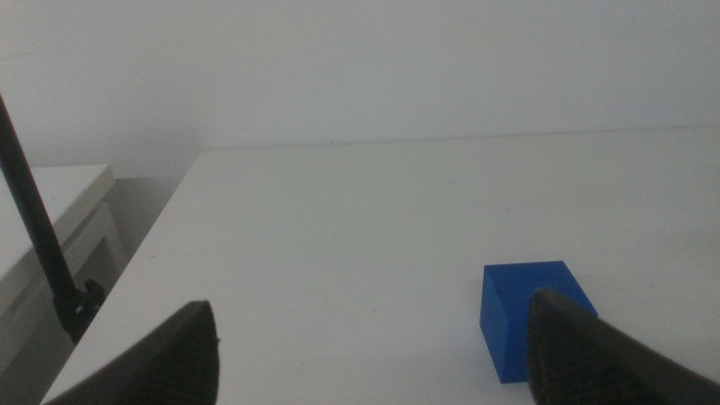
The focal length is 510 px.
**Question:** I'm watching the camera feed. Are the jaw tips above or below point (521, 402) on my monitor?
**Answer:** Above

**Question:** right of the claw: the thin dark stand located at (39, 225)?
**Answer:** No

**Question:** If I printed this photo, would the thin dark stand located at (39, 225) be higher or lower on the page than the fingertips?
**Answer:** Higher

